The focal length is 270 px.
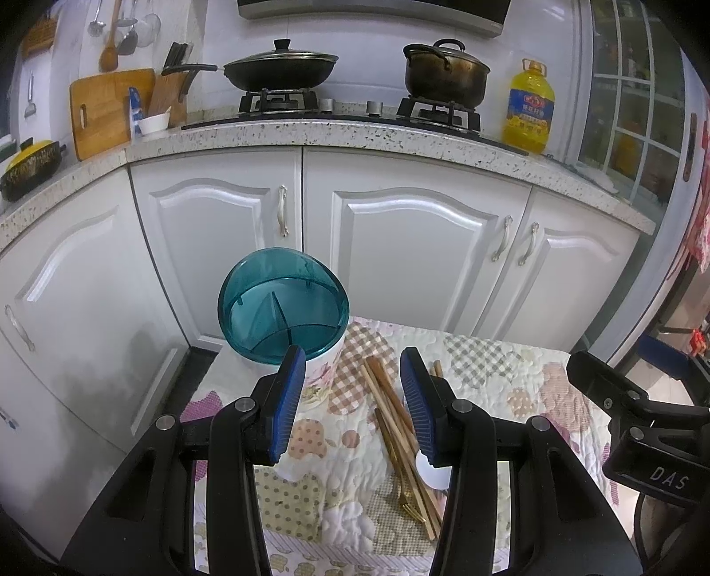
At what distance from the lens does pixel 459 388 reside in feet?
1.036

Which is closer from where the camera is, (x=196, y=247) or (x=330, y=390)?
(x=330, y=390)

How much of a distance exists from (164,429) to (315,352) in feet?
0.503

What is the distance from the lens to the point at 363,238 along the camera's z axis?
1.755ft

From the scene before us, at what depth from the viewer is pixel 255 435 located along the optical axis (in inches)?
2.69

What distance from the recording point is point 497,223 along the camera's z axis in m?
0.480

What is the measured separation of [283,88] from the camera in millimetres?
546

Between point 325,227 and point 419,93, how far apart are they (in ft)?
1.425

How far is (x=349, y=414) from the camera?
284 millimetres

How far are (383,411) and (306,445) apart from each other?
0.301 ft

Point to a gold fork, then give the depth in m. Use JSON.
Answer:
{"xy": [404, 498], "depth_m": 0.207}

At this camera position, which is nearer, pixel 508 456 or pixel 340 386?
pixel 508 456

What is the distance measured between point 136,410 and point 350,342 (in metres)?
0.695

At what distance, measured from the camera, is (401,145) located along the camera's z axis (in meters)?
0.391

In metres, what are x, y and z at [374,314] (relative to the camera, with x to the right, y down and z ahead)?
(0.056, 0.059, 0.661)

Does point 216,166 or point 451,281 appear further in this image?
point 451,281

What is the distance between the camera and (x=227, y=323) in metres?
0.222

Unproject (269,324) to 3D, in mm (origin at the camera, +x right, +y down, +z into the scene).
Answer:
(-85, 37, 274)
